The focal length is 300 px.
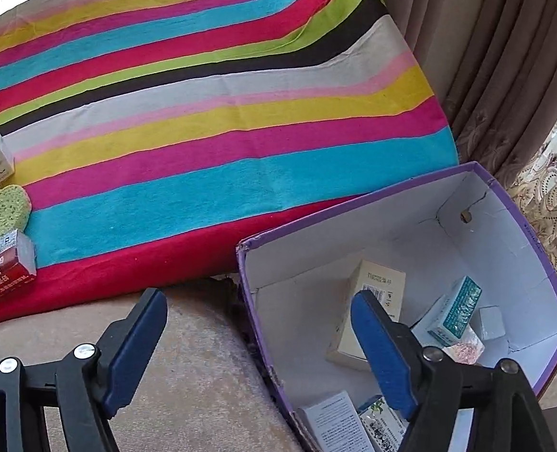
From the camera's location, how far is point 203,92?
1.063 ft

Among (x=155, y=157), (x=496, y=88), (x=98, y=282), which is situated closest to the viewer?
(x=98, y=282)

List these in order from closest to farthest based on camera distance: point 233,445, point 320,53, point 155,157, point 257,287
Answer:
point 233,445 → point 155,157 → point 257,287 → point 320,53

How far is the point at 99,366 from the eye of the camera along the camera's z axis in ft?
0.207

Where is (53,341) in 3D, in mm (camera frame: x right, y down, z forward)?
(-139, 76, 135)

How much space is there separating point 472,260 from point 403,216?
136mm

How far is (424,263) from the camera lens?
0.346 metres

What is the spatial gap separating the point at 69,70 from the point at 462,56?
1019mm

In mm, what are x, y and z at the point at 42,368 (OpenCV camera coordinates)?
(-69, 44, 59)

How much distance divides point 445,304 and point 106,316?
30.9 cm

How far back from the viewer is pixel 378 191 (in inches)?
9.70

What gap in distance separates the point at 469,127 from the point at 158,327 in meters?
1.010

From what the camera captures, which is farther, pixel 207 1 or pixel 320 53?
pixel 207 1

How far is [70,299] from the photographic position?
17.6 cm

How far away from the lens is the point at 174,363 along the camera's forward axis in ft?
0.492

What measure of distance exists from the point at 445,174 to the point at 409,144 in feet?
0.178

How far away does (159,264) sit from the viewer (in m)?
0.202

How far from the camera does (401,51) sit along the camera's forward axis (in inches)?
12.44

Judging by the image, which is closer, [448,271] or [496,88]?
[448,271]

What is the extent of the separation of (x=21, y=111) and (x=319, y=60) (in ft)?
1.554

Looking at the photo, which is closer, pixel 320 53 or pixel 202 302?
pixel 202 302

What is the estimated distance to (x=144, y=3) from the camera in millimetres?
400

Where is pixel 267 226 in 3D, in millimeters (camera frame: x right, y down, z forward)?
(-8, 0, 227)
